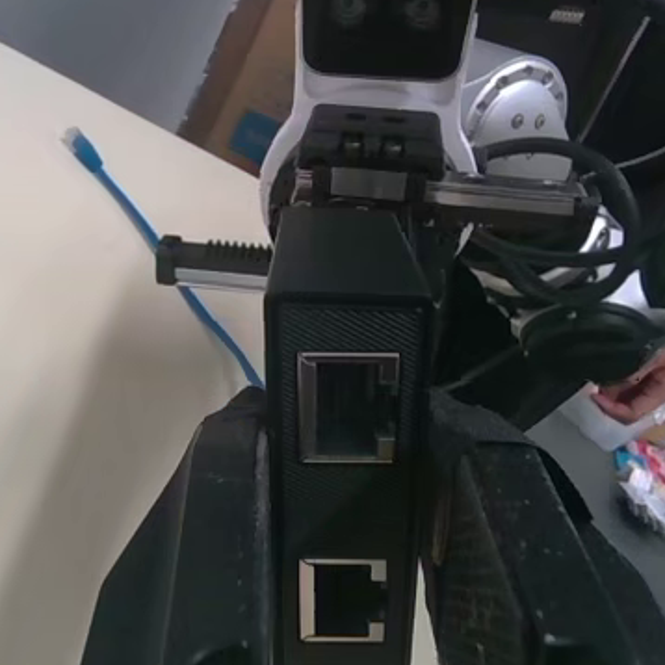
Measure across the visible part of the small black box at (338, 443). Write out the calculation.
Actual size ≈ 1.7 cm
Edge pixels: (270, 443), (420, 443)
Size in pixels = 420 - 270 = 150 px
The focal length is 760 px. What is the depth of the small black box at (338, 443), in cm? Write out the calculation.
Distance from the camera = focal length · actual size / size in pixels = 760 · 1.7 / 150 = 8.6 cm
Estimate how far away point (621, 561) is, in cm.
6.3
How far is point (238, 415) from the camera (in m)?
0.089
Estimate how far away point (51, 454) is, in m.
0.282
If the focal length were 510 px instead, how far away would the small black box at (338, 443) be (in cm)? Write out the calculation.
Distance from the camera = focal length · actual size / size in pixels = 510 · 1.7 / 150 = 5.8 cm
